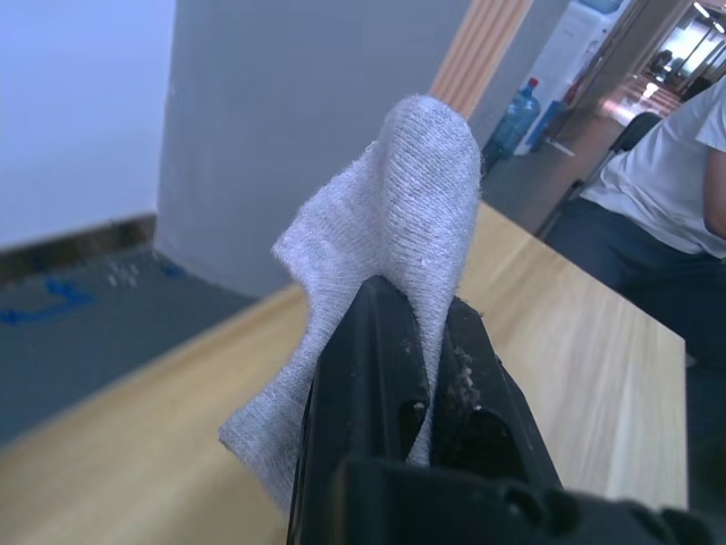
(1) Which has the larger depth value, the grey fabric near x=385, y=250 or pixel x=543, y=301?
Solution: I think pixel x=543, y=301.
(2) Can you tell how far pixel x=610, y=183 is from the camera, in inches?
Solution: About 38.0 in.
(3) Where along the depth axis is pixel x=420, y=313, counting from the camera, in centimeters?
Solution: Roughly 7.4 cm.
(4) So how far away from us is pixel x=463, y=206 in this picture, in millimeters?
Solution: I'd say 83 mm.
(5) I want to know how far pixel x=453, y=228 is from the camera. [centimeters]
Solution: 8.0 cm.
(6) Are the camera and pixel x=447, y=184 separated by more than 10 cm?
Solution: No.
